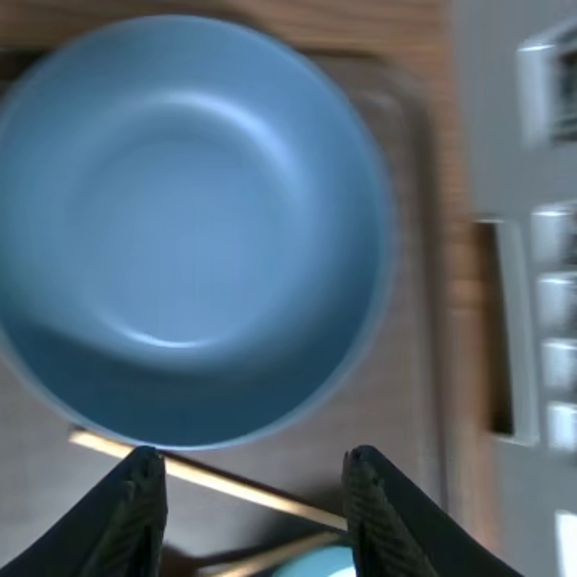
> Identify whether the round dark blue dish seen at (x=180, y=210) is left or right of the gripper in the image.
left
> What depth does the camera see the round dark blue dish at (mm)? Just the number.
287
